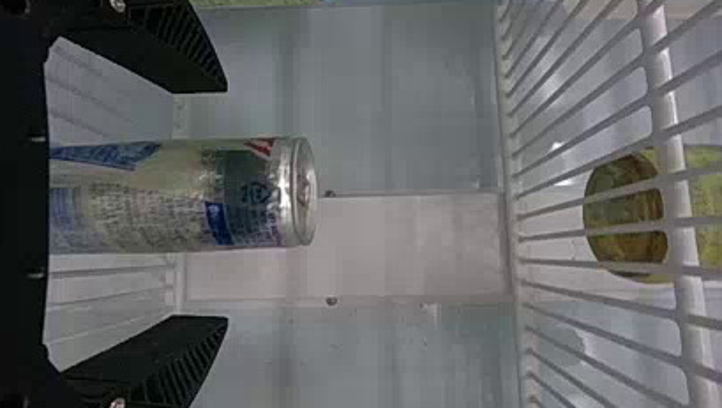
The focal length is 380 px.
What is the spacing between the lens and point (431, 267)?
0.316 meters

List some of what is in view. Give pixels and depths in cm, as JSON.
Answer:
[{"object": "can", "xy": [182, 195], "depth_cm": 16.2}]

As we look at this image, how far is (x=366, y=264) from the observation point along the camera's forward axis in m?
0.320

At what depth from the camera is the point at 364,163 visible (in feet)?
1.102

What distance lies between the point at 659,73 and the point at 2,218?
0.667 feet

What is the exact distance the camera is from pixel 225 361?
0.322m

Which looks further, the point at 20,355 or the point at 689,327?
the point at 689,327

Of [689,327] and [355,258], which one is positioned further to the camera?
[355,258]

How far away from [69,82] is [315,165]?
0.580ft

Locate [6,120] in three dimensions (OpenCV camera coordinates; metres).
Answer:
(-0.064, -0.015, 0.071)

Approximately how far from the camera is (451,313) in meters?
0.313

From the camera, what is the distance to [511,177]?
0.306 meters

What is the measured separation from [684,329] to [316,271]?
24.2 centimetres

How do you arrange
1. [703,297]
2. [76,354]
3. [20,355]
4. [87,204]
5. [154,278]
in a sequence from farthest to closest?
[154,278] → [76,354] → [87,204] → [703,297] → [20,355]

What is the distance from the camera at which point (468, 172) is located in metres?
0.329

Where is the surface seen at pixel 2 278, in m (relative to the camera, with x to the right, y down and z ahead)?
(-0.065, 0.013, 0.070)

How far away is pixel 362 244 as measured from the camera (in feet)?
1.055

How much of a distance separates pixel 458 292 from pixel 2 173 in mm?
293
